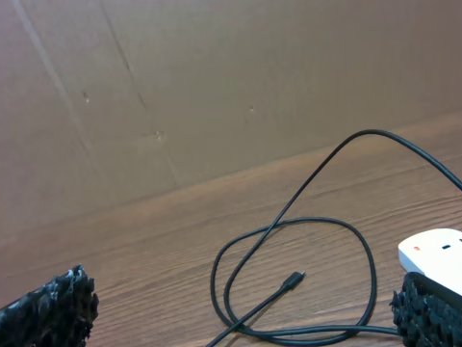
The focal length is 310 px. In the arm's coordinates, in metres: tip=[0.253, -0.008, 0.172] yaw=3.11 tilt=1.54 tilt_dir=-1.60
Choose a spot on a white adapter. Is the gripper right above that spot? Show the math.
White adapter: pixel (440, 253)
Going straight down, the gripper lands: below the picture
Offset right in the picture ~ 0.133 m
Offset up in the picture ~ 0.153 m
Picture right, in the arm's axes = (cos(yaw), sin(yaw)) = (cos(3.11), sin(3.11)) = (-1.000, 0.032)
Picture up, in the arm's axes = (-sin(yaw), cos(yaw)) = (-0.032, -1.000)
Move = offset right * picture right + offset up * picture up = 0.133 * (-1.000, 0.032) + 0.153 * (-0.032, -1.000) = (-0.138, -0.149) m
Target = tip + move = (0.253, -0.008) + (-0.138, -0.149) = (0.115, -0.157) m
Length of the move = sqrt((-0.138)**2 + (-0.149)**2) = 0.203 m
Lined up (within 0.02 m)? 0.203 >= 0.02, so no
